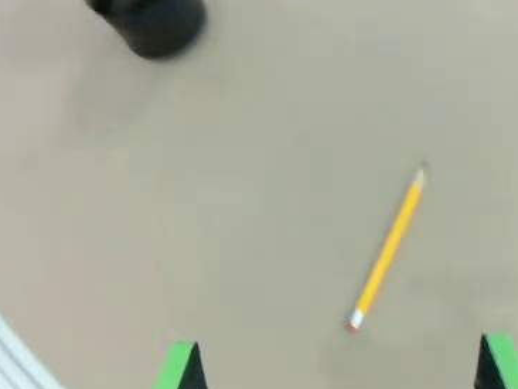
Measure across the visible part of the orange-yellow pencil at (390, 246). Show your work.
Actual size ≈ 14.9 cm
Endpoints: (352, 330), (424, 172)
Size in pixels = √((424 - 352)² + (330 - 172)²) = 174 px
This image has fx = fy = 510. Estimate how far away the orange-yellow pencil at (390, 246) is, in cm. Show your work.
Depth = focal length × actual size / size in pixels = 510 × 14.9 / 174 = 43.7 cm
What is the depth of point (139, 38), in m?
0.39
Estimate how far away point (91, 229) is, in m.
0.43
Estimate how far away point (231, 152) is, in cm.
44.0
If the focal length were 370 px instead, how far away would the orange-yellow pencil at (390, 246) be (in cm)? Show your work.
Depth = focal length × actual size / size in pixels = 370 × 14.9 / 174 = 31.7 cm
